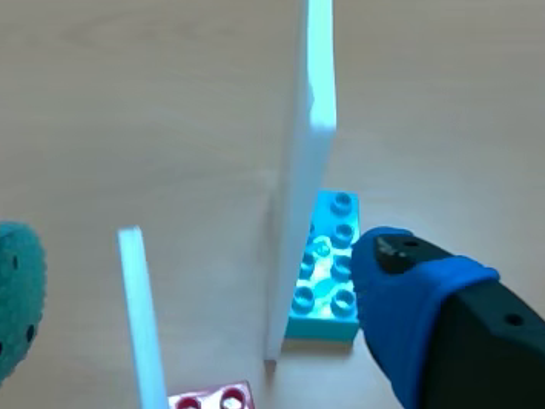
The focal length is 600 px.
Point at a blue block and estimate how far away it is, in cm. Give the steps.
Pixel: (324, 305)
Endpoints: (321, 338), (332, 191)
Size in the image = sqrt((332 - 321)^2 + (338 - 191)^2) = 147 px
Physical size: about 6.6 cm
Depth = focal length * physical size / size in the image = 600 * 6.6 / 147 = 26.9 cm
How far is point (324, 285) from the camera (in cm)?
25.3
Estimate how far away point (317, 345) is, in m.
0.261
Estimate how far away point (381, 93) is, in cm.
34.6
